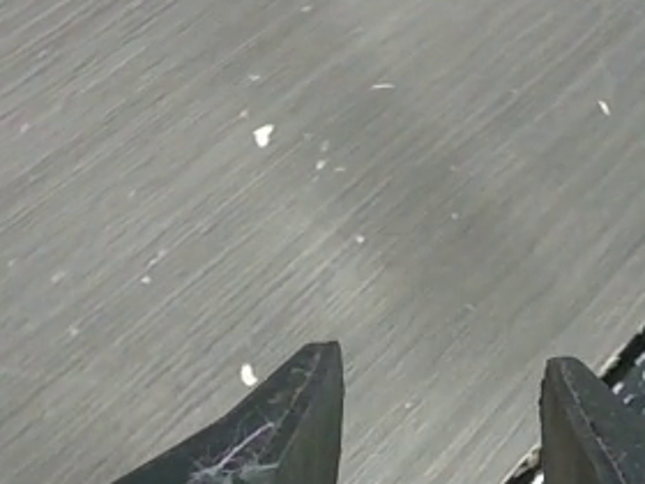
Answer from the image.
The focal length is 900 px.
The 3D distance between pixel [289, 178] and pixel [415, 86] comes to eighty-one millimetres.
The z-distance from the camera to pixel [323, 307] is four hundred millimetres.
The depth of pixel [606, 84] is four hundred seventy millimetres.
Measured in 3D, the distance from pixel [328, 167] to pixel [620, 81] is one hundred seventy-five millimetres.
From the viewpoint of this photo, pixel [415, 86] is four hundred thirty-eight millimetres away.
